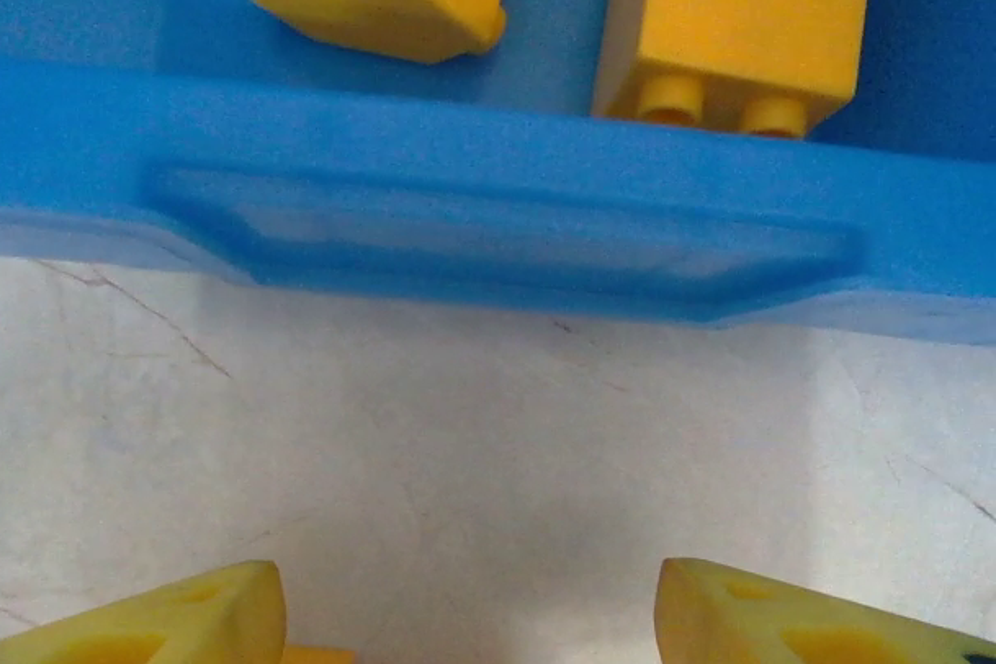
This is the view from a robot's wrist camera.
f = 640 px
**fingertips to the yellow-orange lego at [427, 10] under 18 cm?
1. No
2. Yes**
2

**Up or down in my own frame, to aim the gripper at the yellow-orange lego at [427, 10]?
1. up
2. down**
1

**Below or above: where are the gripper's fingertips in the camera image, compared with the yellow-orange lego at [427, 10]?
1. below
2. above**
1

